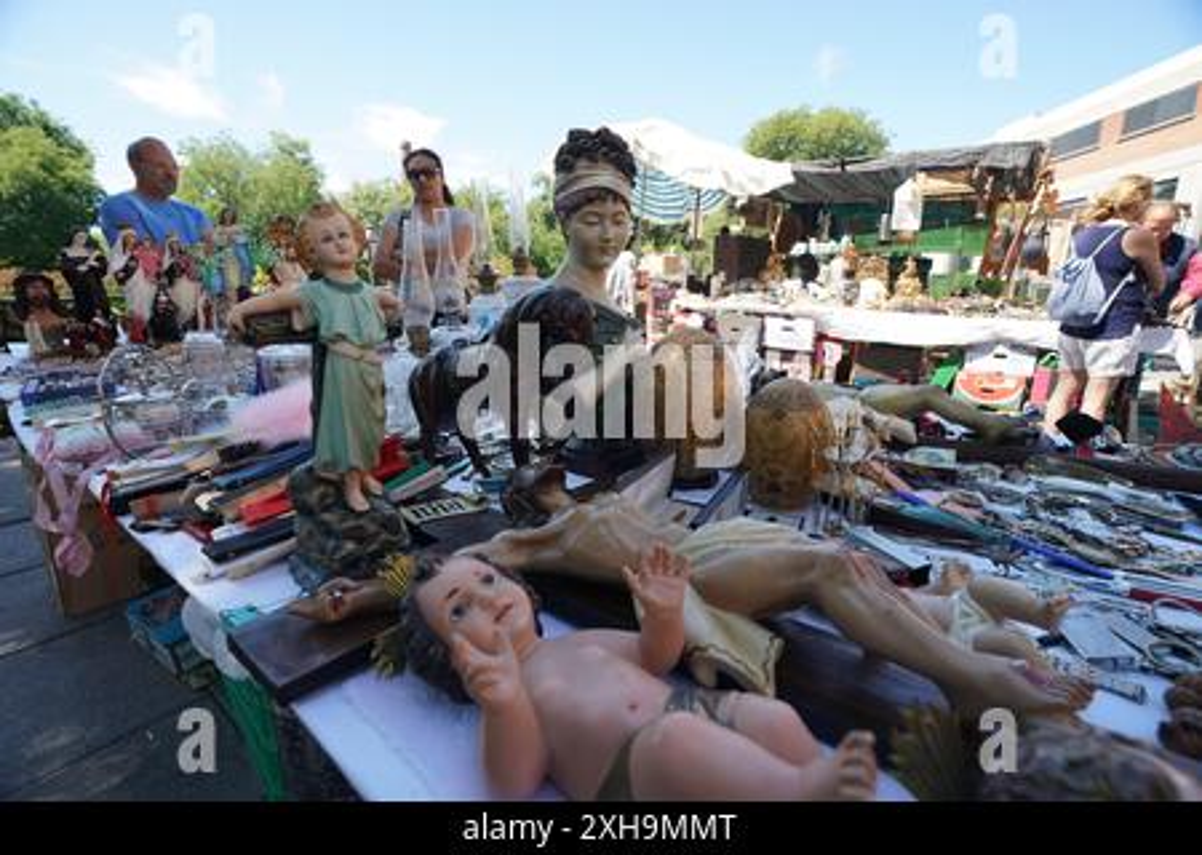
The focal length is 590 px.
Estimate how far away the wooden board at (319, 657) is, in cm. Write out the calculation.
Opposite edges: (253, 677), (391, 613)
Physical span ≈ 24.0 cm
Span in the image = √((391 - 253)² + (677 - 613)²) = 152 px
Depth = focal length × physical span / span in the image = 590 × 24.0 / 152 = 93.2 cm
